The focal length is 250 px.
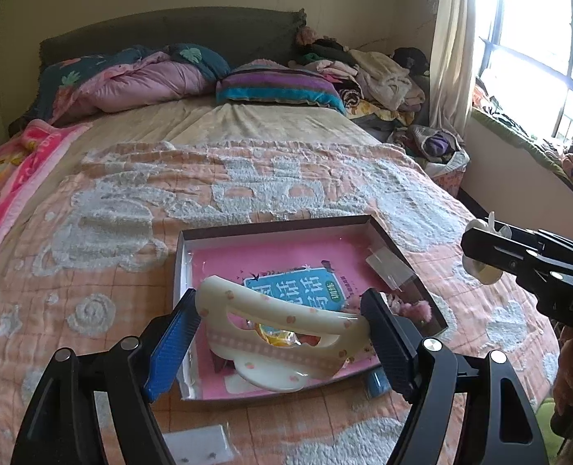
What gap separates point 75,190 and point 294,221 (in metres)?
0.486

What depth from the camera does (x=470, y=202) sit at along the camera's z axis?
1500 millimetres

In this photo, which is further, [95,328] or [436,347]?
[95,328]

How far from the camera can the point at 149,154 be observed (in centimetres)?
53.3

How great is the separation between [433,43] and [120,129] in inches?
78.11

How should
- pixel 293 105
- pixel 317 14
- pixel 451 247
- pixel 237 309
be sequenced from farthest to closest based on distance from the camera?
pixel 317 14 → pixel 293 105 → pixel 451 247 → pixel 237 309

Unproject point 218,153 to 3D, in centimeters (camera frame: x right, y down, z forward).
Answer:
(-16.5, -19.1, 58.2)

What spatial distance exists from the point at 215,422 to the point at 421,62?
7.612ft

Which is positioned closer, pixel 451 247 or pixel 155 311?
pixel 155 311

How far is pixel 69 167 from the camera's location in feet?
1.621

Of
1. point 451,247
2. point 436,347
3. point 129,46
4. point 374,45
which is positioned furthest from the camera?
point 374,45

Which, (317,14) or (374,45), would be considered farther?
(374,45)

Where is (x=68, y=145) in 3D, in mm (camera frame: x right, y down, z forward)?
(-774, -309, 614)

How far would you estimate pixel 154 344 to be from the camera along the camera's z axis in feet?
0.230

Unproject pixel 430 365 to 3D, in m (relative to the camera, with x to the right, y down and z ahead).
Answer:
(0.046, 0.042, 0.063)

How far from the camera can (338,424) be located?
196 millimetres

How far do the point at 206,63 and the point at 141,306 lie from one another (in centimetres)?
114.6

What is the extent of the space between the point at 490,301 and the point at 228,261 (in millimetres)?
452

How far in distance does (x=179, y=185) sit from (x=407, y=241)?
17.56 inches

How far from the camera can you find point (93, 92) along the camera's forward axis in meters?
0.725

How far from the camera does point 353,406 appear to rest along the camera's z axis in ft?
0.693

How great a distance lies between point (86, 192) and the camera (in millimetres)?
414

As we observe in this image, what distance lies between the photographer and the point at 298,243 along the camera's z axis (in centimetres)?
38.5
